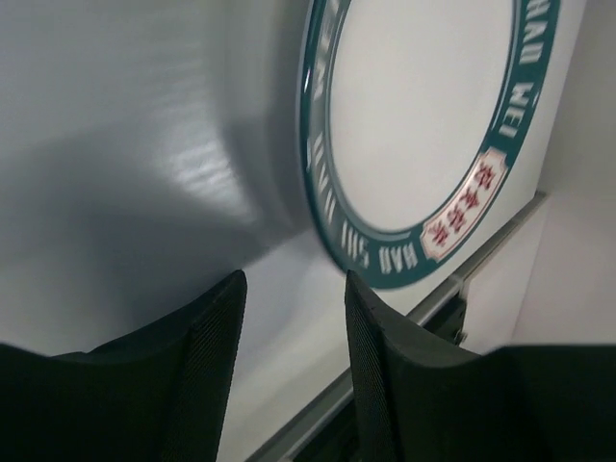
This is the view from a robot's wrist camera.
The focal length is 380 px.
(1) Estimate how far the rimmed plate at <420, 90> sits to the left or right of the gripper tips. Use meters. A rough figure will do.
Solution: Best guess: 0.06 m right.
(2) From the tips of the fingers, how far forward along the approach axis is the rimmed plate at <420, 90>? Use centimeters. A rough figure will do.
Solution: 8 cm along the approach axis.
